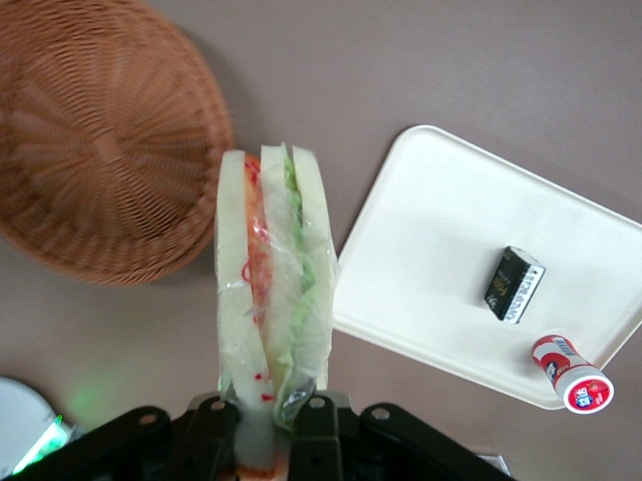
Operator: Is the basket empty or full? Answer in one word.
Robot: Empty
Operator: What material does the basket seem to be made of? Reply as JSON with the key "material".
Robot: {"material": "wicker"}
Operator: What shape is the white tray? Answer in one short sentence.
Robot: The white tray is rectangular with rounded corners.
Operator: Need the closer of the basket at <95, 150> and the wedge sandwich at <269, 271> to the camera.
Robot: the wedge sandwich
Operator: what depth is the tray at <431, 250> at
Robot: 46.6 cm
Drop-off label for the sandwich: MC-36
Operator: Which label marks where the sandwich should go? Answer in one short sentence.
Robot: The sandwich should go to MC-36.
